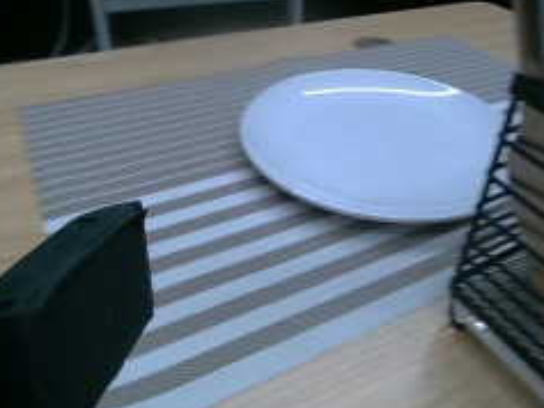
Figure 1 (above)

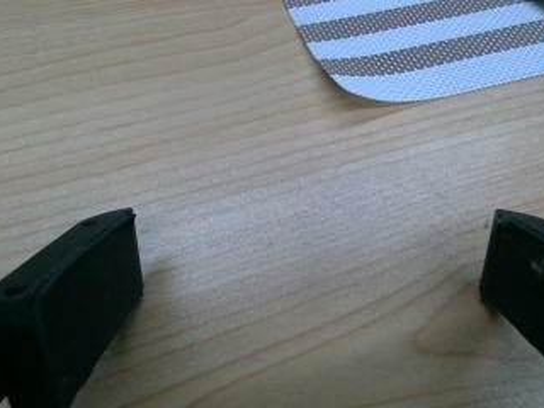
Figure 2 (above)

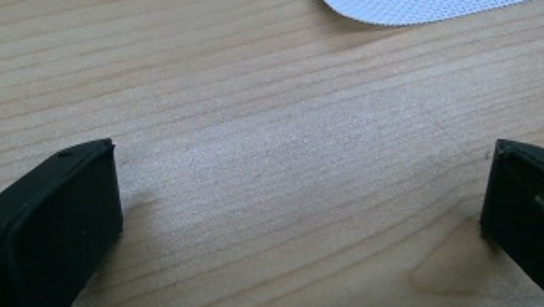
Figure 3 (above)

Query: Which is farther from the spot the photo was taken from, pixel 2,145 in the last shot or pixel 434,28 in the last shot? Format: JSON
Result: {"answer": "pixel 434,28 in the last shot"}
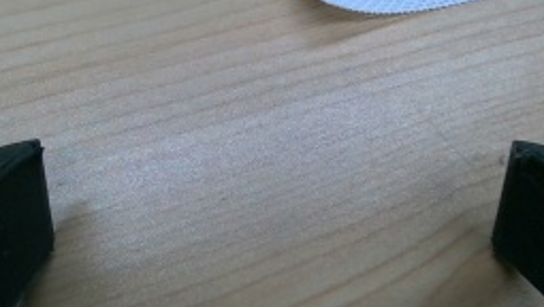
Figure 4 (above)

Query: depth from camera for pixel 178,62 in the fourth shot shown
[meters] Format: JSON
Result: {"answer_m": 0.114}
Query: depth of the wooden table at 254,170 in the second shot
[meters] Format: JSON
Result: {"answer_m": 0.115}
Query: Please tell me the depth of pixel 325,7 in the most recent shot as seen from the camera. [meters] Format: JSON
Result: {"answer_m": 0.125}
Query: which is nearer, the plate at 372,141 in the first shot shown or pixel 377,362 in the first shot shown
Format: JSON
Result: {"answer": "pixel 377,362 in the first shot shown"}
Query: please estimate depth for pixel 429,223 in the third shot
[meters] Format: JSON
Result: {"answer_m": 0.101}
